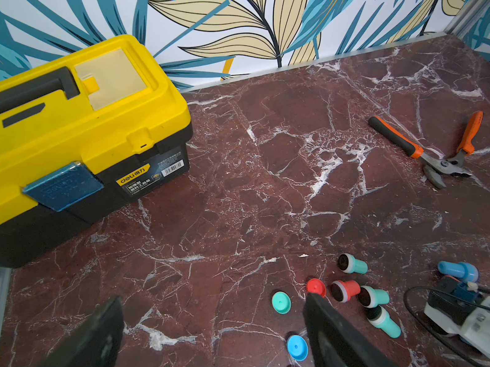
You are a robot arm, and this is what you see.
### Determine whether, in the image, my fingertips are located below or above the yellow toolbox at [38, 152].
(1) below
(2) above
(1) below

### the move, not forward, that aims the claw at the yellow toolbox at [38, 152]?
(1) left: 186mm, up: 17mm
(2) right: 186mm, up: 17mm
(1) left: 186mm, up: 17mm

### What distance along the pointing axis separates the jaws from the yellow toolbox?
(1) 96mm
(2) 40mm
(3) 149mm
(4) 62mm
(3) 149mm

